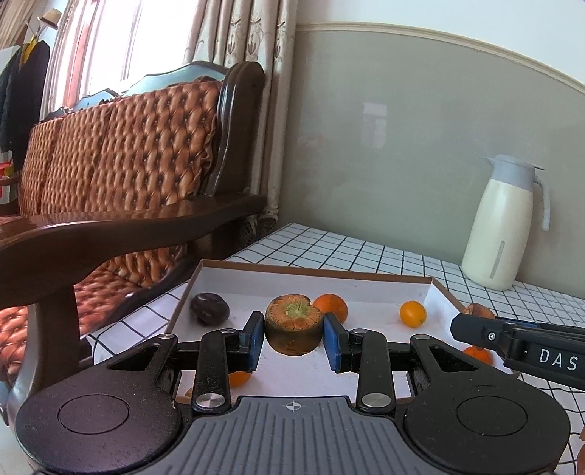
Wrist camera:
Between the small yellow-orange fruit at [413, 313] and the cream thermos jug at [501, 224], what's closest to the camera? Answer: The small yellow-orange fruit
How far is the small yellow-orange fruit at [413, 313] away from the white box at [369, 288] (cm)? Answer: 7.3 cm
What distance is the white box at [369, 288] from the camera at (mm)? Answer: 370 mm
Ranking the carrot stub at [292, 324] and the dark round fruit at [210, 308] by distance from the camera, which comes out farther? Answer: The dark round fruit
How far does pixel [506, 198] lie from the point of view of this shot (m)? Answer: 0.428 m
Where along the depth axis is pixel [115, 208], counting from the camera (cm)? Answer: 65.6 cm
